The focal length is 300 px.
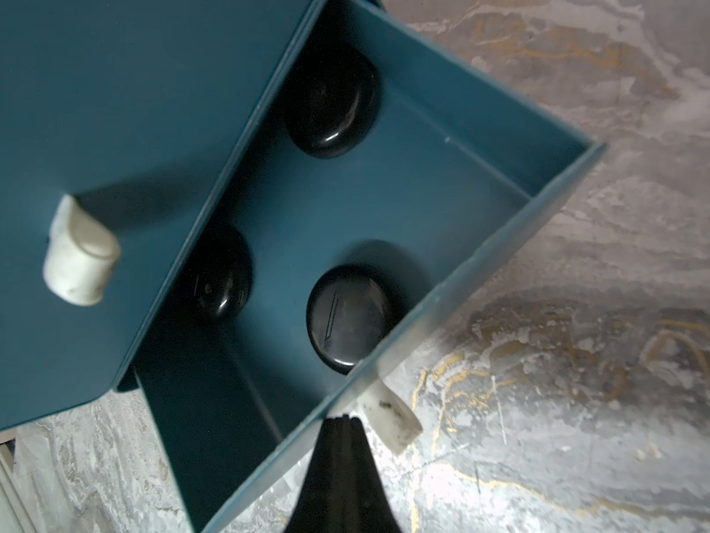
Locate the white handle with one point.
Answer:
(391,423)

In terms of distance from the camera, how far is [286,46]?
0.08 m

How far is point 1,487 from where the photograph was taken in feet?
1.52

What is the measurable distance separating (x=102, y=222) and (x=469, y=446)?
158 mm

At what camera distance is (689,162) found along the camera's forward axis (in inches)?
4.09

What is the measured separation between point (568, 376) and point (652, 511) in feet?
0.15

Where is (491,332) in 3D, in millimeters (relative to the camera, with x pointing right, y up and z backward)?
(59, -27, -131)

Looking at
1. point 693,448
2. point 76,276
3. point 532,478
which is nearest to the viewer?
point 76,276

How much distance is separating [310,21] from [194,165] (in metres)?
0.05

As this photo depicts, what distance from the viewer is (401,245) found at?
0.14 meters

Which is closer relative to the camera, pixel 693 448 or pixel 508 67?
pixel 693 448

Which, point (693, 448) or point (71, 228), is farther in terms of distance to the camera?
point (693, 448)

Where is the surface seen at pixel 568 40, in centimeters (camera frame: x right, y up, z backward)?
(8.4, 8.3, -12.0)

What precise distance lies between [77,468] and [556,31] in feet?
1.78

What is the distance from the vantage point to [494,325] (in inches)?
5.14

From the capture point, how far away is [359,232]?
141 mm

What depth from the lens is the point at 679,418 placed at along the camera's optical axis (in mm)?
104

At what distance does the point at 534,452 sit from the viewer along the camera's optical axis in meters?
0.12
